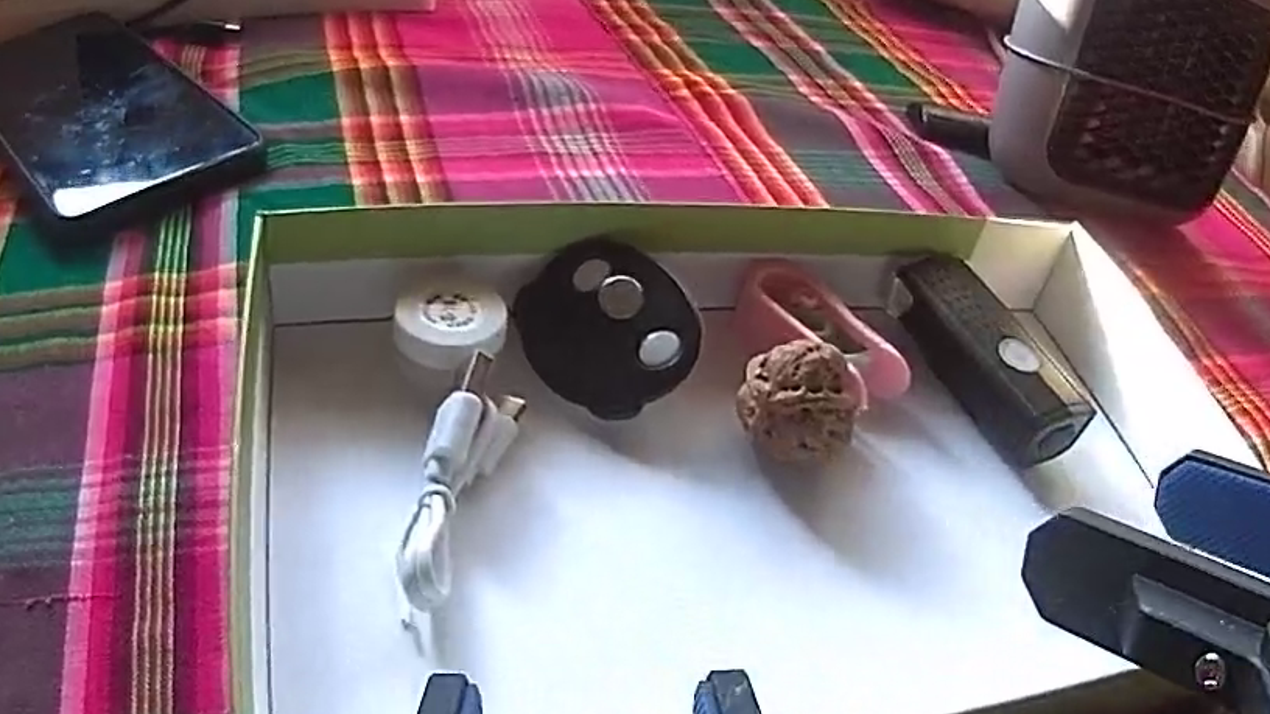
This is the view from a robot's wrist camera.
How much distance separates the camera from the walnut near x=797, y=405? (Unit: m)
0.211
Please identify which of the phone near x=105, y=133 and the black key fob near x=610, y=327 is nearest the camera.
black key fob
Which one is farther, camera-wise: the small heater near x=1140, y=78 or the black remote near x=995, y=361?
small heater
